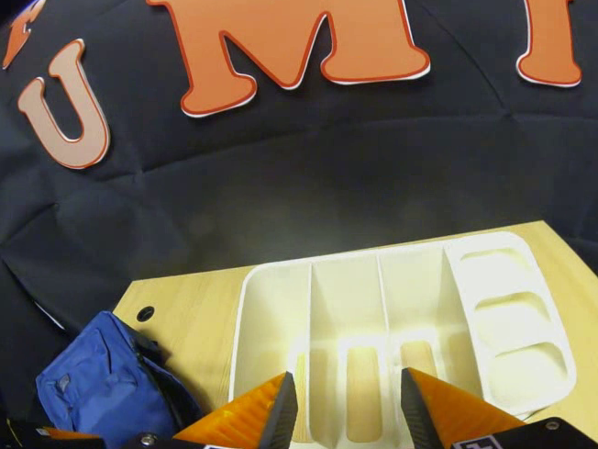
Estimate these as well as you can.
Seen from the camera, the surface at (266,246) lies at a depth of 612 millimeters.
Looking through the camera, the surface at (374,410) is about 284 millimeters away.
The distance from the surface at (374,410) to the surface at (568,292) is 368 millimeters.
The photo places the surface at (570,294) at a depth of 311 millimeters.
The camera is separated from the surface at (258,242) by 606 millimeters.
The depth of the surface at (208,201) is 542 millimeters.
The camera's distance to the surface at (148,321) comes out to 514 millimeters.
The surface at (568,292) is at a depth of 314 millimeters.
